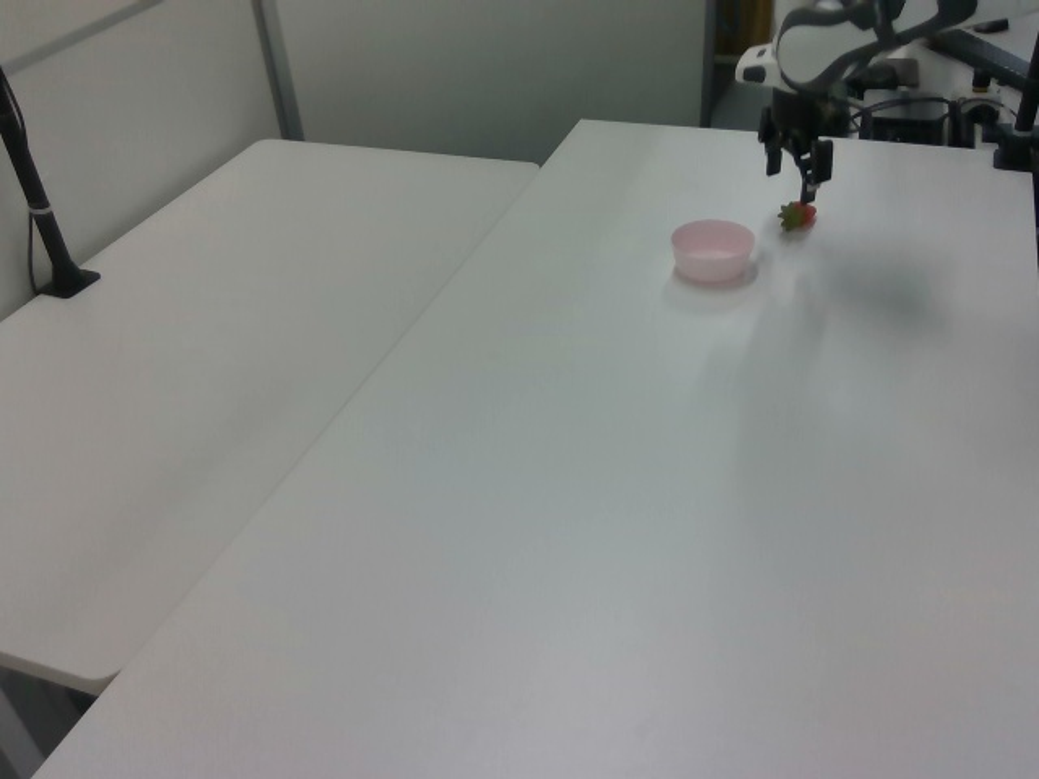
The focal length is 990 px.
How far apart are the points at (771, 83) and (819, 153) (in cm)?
11.5
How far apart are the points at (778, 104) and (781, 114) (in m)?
0.01
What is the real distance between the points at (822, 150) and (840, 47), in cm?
23.5
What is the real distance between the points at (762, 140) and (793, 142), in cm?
9.3
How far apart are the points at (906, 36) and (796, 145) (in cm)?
32.0
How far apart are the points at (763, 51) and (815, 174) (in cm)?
18.3
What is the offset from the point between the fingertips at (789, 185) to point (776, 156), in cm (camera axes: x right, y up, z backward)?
-1.6, 4.6, -1.2
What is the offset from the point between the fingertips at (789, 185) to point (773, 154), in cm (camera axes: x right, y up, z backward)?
-2.2, 4.8, -0.8
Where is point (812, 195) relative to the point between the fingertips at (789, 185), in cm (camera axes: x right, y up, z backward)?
2.0, -2.4, 4.8
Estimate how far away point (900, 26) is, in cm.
107.6
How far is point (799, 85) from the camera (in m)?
1.20
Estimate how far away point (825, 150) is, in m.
1.36
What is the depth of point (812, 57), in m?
1.16
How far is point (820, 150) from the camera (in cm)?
135.6
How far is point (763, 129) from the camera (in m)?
1.47
